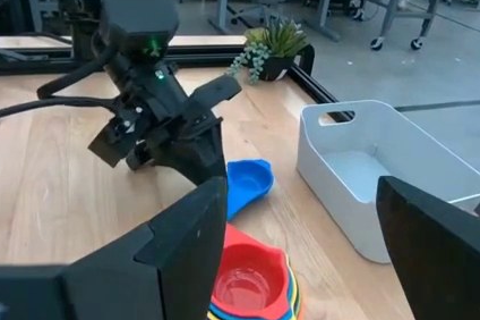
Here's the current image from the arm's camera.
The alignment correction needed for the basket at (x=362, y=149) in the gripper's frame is 5.0 in to the right and 6.1 in down.
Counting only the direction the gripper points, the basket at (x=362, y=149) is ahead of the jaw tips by 15.1 in.
